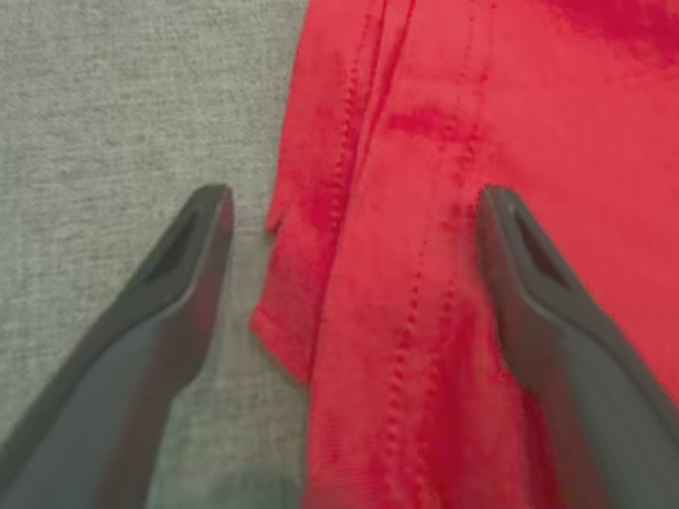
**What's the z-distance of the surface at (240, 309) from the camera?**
In this image, the depth of the surface at (240, 309) is roughly 4.4 in.

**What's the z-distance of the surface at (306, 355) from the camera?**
In this image, the depth of the surface at (306, 355) is roughly 4.1 in.

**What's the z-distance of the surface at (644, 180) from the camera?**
In this image, the depth of the surface at (644, 180) is roughly 4.6 in.

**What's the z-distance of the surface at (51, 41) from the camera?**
In this image, the depth of the surface at (51, 41) is roughly 5.0 in.

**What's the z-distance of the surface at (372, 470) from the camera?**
In this image, the depth of the surface at (372, 470) is roughly 3.8 in.

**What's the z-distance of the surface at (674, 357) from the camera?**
In this image, the depth of the surface at (674, 357) is roughly 4.1 in.

